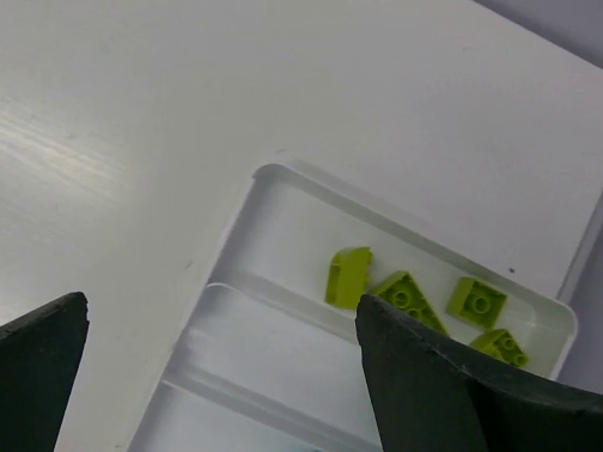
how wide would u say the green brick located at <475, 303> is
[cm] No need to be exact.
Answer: Around 4cm.
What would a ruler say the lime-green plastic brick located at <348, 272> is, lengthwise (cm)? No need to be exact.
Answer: Around 4cm.
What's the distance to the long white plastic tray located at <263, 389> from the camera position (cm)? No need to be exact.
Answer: Around 37cm.
